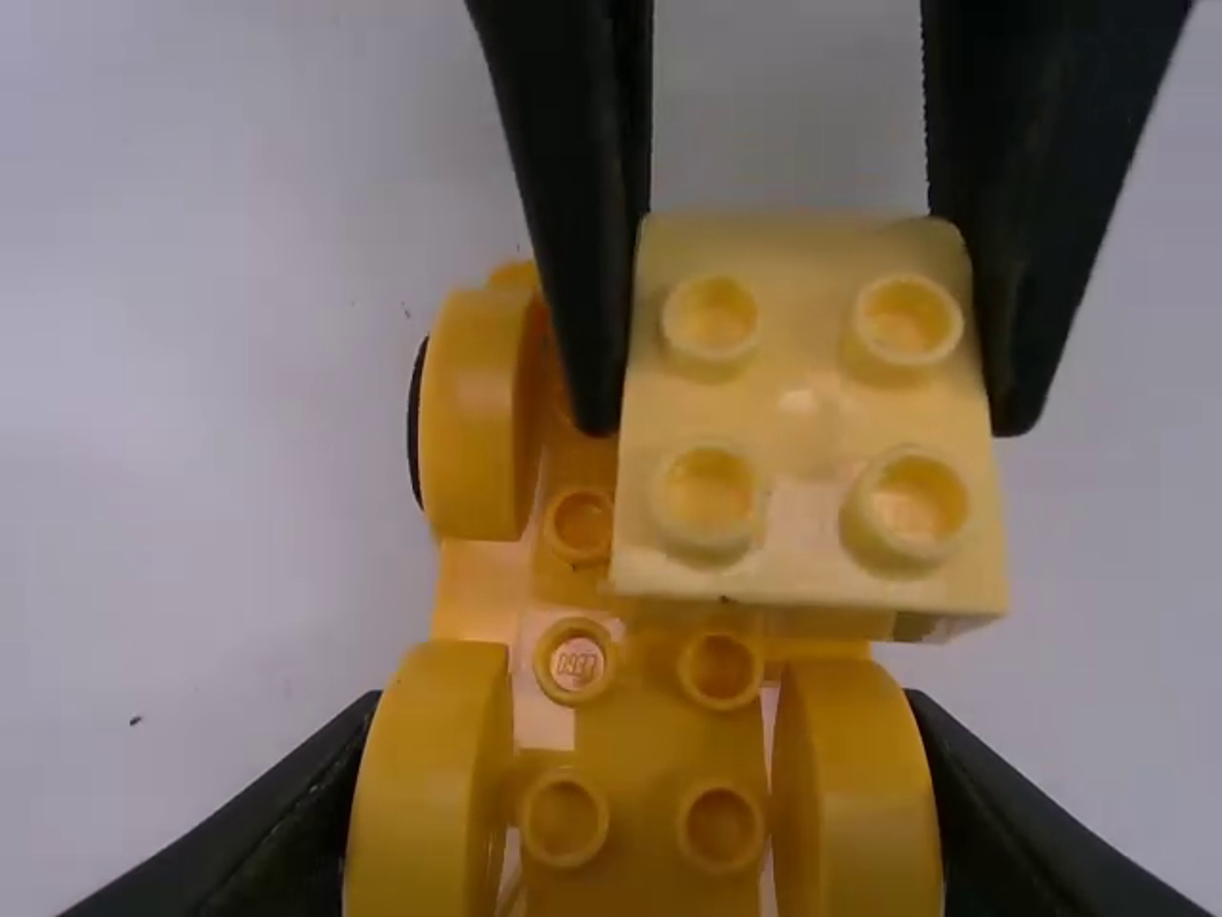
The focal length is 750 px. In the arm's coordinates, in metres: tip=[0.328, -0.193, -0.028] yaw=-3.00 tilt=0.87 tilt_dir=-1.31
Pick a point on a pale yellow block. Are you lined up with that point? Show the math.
Pale yellow block: pixel (808, 405)
Spot straight below the gripper: (641, 740)
Gap right in the image ≈ 0.022 m
Gap up in the image ≈ 0.025 m
Image right, in the arm's axes = (cos(yaw), sin(yaw)) = (cos(-3.00), sin(-3.00)) = (-0.990, -0.141)
Image up, in the arm's axes = (-sin(yaw), cos(yaw)) = (0.141, -0.990)
Move = gap right × image right + gap up × image up = 0.022 × (-0.990, -0.141) + 0.025 × (0.141, -0.990) = (-0.018, -0.028) m
New position = tip + move = (0.328, -0.193) + (-0.018, -0.028) = (0.310, -0.221) m
Length of the move = √((-0.018)² + (-0.028)²) = 0.033 m
Lined up (within 0.02 m)? 0.033 ≥ 0.02, so no
